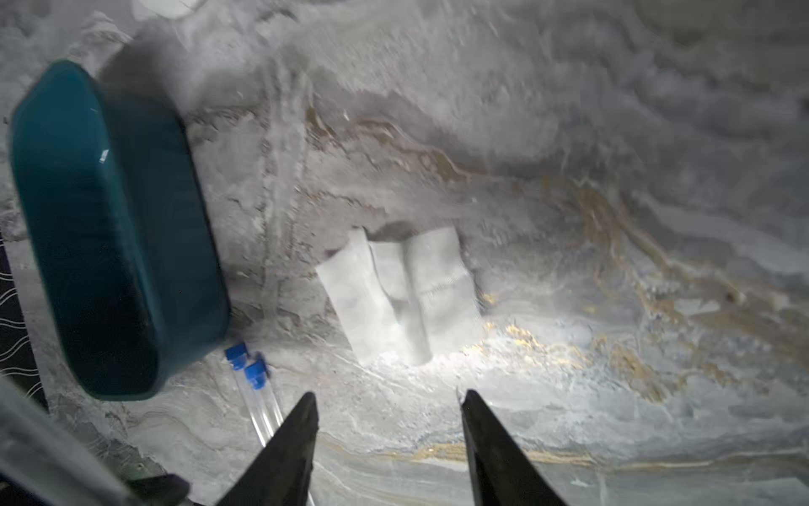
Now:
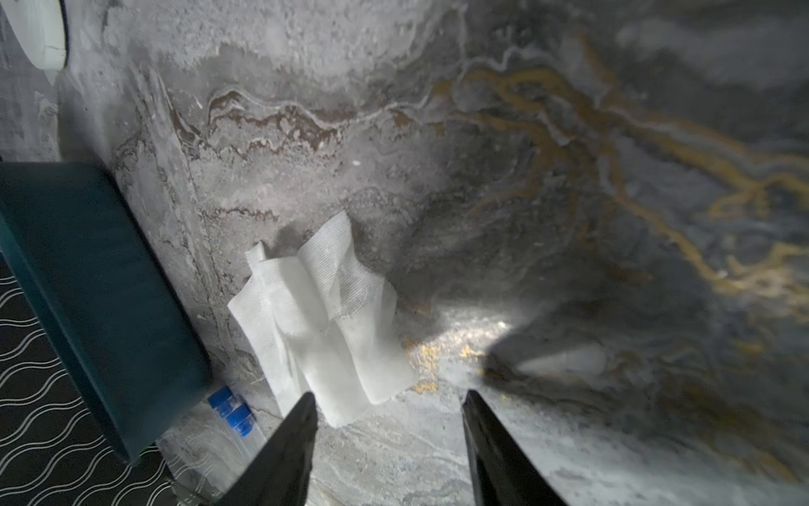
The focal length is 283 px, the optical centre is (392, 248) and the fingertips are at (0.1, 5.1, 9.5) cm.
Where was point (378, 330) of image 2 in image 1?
[453, 306]
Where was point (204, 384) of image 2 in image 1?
[218, 339]
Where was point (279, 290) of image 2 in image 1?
[393, 264]
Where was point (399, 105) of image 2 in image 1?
[517, 180]
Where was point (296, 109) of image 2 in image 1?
[440, 154]
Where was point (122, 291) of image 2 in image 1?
[181, 232]
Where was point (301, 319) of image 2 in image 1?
[404, 288]
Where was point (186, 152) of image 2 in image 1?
[310, 141]
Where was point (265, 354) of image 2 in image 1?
[347, 311]
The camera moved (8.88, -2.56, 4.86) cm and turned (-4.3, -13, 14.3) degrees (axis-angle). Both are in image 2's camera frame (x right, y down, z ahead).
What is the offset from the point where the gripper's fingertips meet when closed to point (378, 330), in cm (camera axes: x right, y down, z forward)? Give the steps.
In image 1: (453, 306)
Lens distortion: small
Without the rotation = (453, 306) rotated by (4.3, 13, -14.3) degrees = (534, 262)
Shift in x = 534 − 378 = 156 px
Pixels from centre = 534 − 392 = 142 px
Depth = (focal length × move right − pixels from centre × move ahead) / shift = (283 × 8.88 − 142 × 4.86) / 156 = (2513.04 − 690.12) / 156 = 1822.92 / 156 = 11.7 cm
Right of the camera ≈ -0.6 cm
Down from the camera ≈ 3.2 cm
Offset = (right, down, depth) − fingertips = (-0.6, 3.2, 11.7) − (0.1, 5.1, 9.5) = (-0.7, -1.9, 2.2) cm
Between the fingers? no
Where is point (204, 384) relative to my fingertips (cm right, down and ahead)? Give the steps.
In image 1: (218, 339)
Lens distortion: small
Without the rotation = (218, 339) rotated by (4.3, 13, -14.3) degrees = (320, 337)
Shift in x = 320 − 204 = 116 px
Pixels from centre = 320 − 392 = -72 px
Depth = (focal length × move right − pixels from centre × move ahead) / shift = (283 × 8.88 − (-72) × 4.86) / 116 = (2513.04 − (-349.92)) / 116 = 2862.96 / 116 = 24.7 cm
Right of the camera ≈ -16.3 cm
Down from the camera ≈ 11.1 cm
Offset = (right, down, depth) − fingertips = (-16.3, 11.1, 24.7) − (0.1, 5.1, 9.5) = (-16.4, 6.0, 15.2) cm
Between the fingers? no
